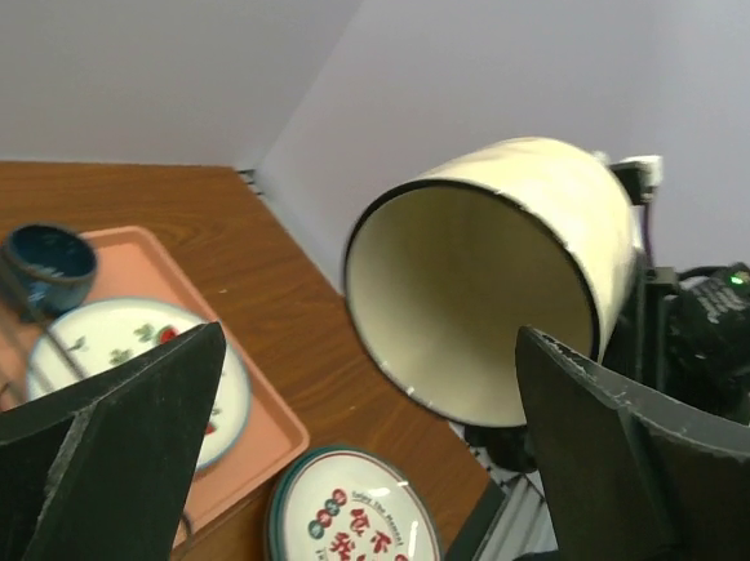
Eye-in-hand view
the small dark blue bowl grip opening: 3.5 inches.
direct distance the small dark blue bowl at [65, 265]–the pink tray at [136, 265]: 4.1 inches.
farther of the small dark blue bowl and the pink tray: The pink tray.
